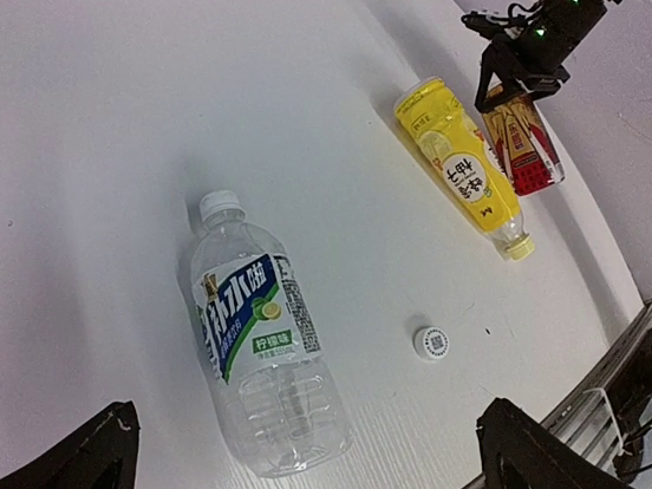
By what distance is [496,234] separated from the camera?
411mm

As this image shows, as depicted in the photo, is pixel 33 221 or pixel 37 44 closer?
pixel 33 221

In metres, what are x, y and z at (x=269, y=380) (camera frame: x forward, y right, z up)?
(0.219, -0.031, -0.078)

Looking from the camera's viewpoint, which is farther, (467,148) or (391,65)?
(391,65)

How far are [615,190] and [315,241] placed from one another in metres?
0.558

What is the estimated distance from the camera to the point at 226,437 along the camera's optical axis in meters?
0.254

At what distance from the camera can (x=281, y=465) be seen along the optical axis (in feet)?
0.682

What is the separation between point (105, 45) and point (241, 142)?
199 millimetres

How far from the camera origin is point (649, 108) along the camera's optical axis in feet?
1.555

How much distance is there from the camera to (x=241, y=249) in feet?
0.829

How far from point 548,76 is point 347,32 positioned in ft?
0.899

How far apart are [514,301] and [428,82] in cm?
25.4

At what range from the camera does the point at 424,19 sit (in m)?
0.604

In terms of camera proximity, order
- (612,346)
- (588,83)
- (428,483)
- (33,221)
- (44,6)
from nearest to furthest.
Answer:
(33,221) → (428,483) → (44,6) → (612,346) → (588,83)

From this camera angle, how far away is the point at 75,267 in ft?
0.856

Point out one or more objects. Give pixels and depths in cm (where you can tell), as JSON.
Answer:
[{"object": "clear bottle", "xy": [262, 338]}, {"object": "slim yellow bottle", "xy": [456, 167], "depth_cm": 39.6}, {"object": "amber bottle", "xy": [522, 143], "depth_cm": 42.4}, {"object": "loose white cap", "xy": [431, 341], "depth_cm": 33.4}]

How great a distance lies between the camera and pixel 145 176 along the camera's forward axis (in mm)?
312

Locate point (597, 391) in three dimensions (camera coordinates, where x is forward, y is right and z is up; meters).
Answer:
(0.389, 0.327, -0.180)
